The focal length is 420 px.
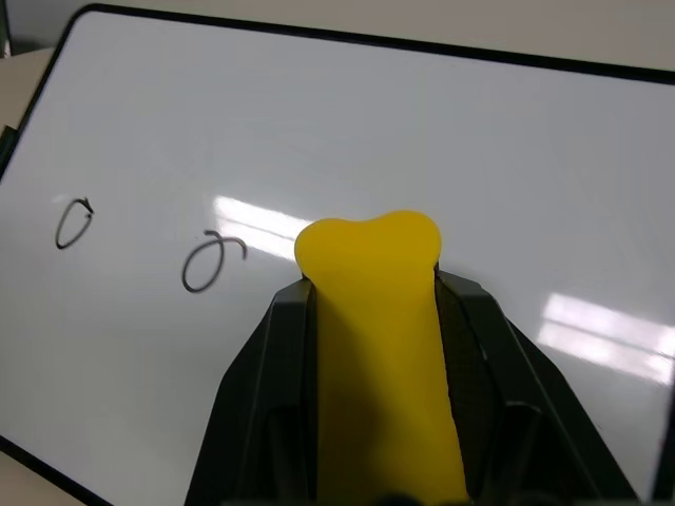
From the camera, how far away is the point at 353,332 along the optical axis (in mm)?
93

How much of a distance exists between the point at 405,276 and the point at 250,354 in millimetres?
42

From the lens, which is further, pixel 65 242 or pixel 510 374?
pixel 65 242

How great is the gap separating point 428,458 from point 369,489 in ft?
0.043

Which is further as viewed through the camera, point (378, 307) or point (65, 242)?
point (65, 242)

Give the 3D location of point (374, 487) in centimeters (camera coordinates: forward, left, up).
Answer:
(8.1, -0.8, -4.6)

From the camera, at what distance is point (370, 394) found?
8.8 centimetres

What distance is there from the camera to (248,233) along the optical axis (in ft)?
0.519

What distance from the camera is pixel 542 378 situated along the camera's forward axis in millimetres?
65

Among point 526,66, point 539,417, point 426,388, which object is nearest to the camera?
point 539,417

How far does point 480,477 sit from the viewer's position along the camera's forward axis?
69mm

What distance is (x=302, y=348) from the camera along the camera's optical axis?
0.069m

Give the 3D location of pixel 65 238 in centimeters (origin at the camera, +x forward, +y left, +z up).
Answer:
(17.8, 11.5, 0.6)

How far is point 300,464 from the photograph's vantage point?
0.215 feet

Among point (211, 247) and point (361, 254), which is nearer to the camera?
point (361, 254)

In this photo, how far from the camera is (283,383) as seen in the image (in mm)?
64

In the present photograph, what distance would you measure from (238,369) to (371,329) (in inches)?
1.35

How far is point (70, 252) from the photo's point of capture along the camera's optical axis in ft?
0.578

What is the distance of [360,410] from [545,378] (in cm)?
3.8

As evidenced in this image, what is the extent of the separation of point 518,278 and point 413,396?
0.213 ft

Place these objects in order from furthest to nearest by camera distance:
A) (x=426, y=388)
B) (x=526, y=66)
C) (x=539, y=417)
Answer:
(x=526, y=66)
(x=426, y=388)
(x=539, y=417)

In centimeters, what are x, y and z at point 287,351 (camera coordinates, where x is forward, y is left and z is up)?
(6.9, 0.8, -1.7)
